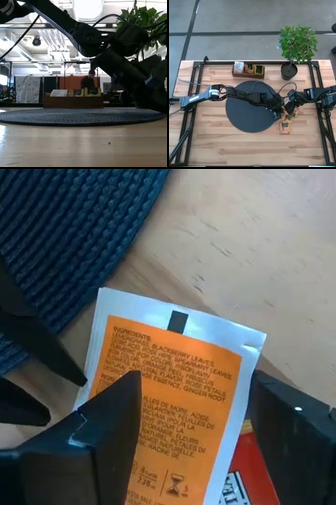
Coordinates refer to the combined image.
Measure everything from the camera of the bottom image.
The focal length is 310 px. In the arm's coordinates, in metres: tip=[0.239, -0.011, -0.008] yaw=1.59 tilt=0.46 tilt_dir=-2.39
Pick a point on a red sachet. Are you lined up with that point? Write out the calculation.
Red sachet: pixel (247, 472)
Going straight down, the gripper lands at: (203, 385)
Gap right in the picture: about 0.016 m
Gap up in the picture: about -0.031 m
Picture right, in the arm's axes = (cos(yaw), sin(yaw)) = (cos(1.59), sin(1.59)) = (-0.019, 1.000)
Picture up, in the arm's axes = (-sin(yaw), cos(yaw)) = (-1.000, -0.019)
Move = gap right * picture right + gap up * picture up = 0.016 * (-0.019, 1.000) + (-0.031) * (-1.000, -0.019) = (0.031, 0.017) m
Target = tip + move = (0.239, -0.011) + (0.031, 0.017) = (0.270, 0.006) m
Distance to move = sqrt(0.031^2 + 0.017^2) = 0.035 m
Lined up (within 0.02 m)? 0.035 >= 0.02, so no
